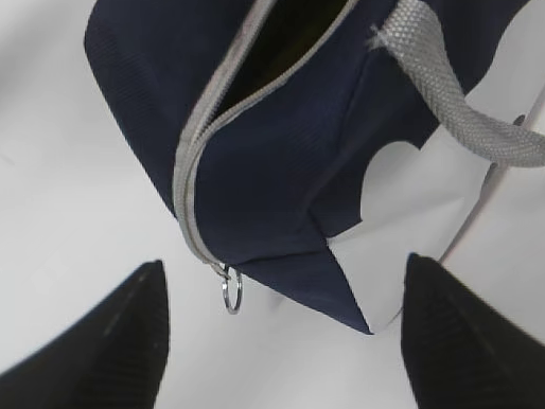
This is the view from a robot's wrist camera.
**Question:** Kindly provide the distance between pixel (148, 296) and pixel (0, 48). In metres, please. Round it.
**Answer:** about 0.52 metres

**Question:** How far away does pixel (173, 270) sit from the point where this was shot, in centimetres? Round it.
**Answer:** about 36 centimetres

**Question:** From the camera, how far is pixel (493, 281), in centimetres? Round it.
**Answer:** about 31 centimetres

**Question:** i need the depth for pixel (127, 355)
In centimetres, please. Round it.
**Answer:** about 9 centimetres

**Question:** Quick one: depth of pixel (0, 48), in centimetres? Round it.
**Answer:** about 53 centimetres

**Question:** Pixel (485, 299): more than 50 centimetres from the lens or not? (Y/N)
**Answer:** N

